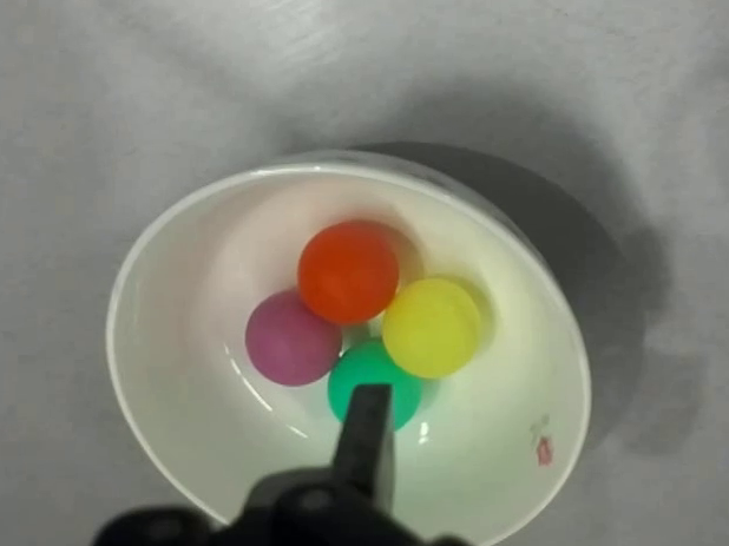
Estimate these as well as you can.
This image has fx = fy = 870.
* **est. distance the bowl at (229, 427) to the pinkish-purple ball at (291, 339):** 6 cm.
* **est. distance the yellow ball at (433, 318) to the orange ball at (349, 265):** 4 cm.
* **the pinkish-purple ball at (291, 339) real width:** 4 cm.
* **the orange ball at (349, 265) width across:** 4 cm.
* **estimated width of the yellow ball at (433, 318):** 4 cm.
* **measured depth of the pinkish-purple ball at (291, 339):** 34 cm.
